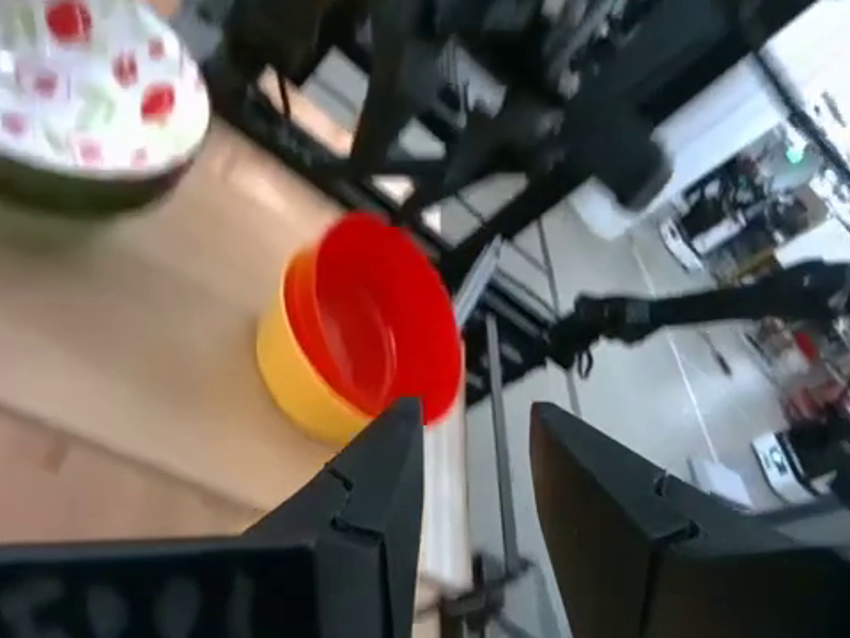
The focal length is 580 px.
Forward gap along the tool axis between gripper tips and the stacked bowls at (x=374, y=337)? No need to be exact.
24 centimeters.

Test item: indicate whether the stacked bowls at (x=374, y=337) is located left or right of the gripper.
Left.

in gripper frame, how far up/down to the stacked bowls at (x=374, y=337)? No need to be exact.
7 centimeters down.

